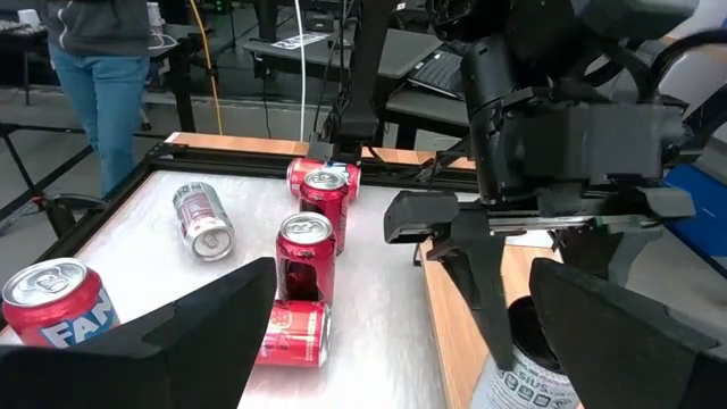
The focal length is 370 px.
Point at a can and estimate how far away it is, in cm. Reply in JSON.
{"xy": [208, 231], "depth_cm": 47.4}
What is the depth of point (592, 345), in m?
0.080
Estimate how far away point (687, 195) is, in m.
0.216
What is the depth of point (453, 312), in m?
0.419
